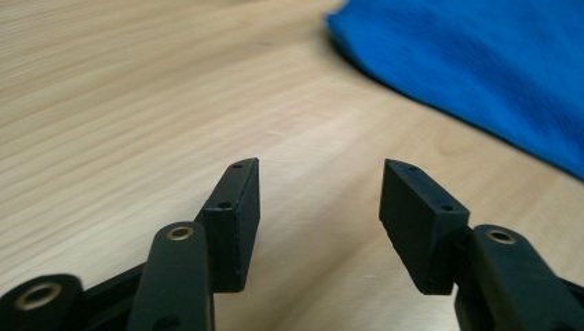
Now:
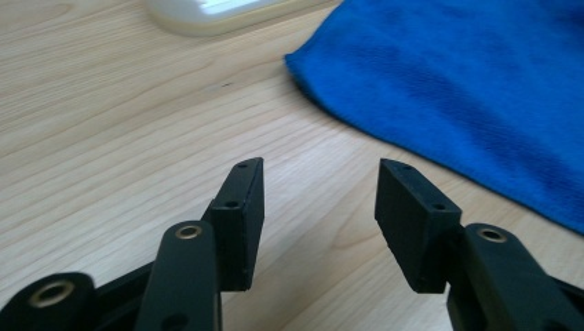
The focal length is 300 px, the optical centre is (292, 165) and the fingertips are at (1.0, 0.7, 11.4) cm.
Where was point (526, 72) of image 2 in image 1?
[558, 37]
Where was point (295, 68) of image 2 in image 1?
[337, 29]
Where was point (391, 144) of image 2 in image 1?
[430, 106]
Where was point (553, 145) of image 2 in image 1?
out of view
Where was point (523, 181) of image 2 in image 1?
[557, 147]
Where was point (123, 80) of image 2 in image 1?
[164, 35]
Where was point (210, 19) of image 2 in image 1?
out of view
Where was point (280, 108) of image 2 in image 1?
[318, 67]
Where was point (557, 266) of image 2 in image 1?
out of view
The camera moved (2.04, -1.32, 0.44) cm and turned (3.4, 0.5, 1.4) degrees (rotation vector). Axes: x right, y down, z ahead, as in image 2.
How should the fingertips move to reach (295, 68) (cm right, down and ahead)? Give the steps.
Same point in image 1: (337, 29)
Lens distortion: small
Corrected for the turn = (337, 29) rotated by (-3.4, -0.5, -1.4) degrees = (330, 49)
Disparity in x = 330 - 295 = 35 px
Pixels from centre = 330 - 292 = 38 px
Depth = (focal length * move right - pixels from centre * move ahead) / disparity = (300 * 2.04 - 38 * 0.44) / 35 = (612 - 16.72) / 35 = 595.28 / 35 = 17.0 cm
Right of the camera = (x - centre x) * depth / focal length = (295 - 292) * 17.0 / 300 = 0.2 cm
Down from the camera = (y - centre y) * depth / focal length = (68 - 165) * 17.0 / 300 = -5.5 cm
From the fingertips = (right, down, depth) - fingertips = (0.2, -5.5, 17.0) - (1.0, 0.7, 11.4) = (-0.8, -6.2, 5.6) cm
Between the fingers? no
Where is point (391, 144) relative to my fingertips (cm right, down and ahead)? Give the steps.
Same point in image 1: (430, 106)
Lens distortion: small
Corrected for the turn = (430, 106) rotated by (-3.4, -0.5, -1.4) degrees = (424, 121)
Disparity in x = 424 - 391 = 33 px
Pixels from centre = 424 - 292 = 132 px
Depth = (focal length * move right - pixels from centre * move ahead) / disparity = (300 * 2.04 - 132 * 0.44) / 33 = (612 - 58.08) / 33 = 553.92 / 33 = 16.8 cm
Right of the camera = (x - centre x) * depth / focal length = (391 - 292) * 16.8 / 300 = 5.5 cm
Down from the camera = (y - centre y) * depth / focal length = (144 - 165) * 16.8 / 300 = -1.2 cm
From the fingertips = (right, down, depth) - fingertips = (5.5, -1.2, 16.8) - (1.0, 0.7, 11.4) = (4.5, -1.9, 5.4) cm
Between the fingers? no
